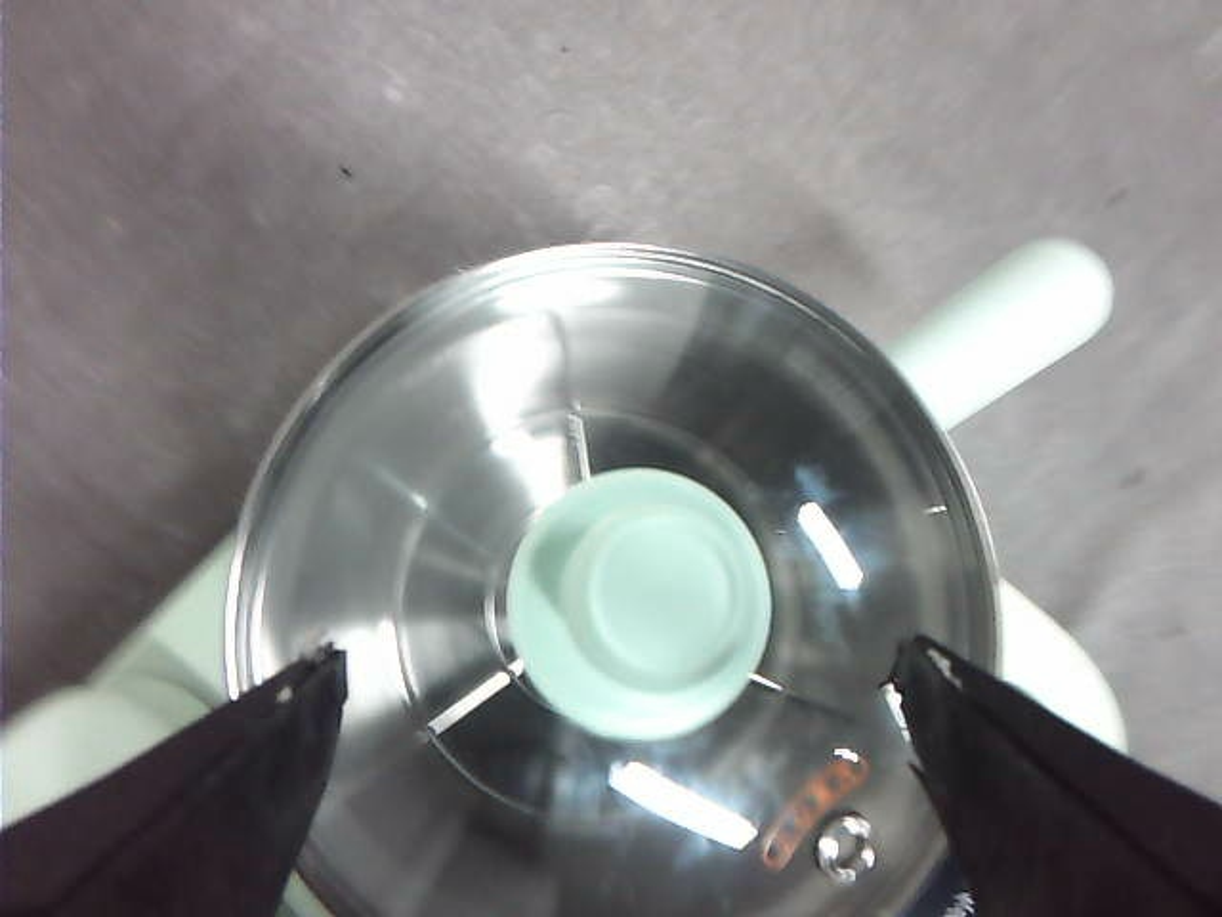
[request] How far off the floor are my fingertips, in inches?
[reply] The tips are 7.8 in up.
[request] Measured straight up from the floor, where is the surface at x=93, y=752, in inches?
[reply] It's 3.4 in up.
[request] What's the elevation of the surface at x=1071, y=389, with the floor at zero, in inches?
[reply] It's 0.0 in up.
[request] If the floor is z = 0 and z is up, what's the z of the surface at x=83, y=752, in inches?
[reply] Its height is 3.4 in.
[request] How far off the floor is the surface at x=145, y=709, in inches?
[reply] Its height is 3.3 in.
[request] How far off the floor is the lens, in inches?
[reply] It's 12.7 in up.
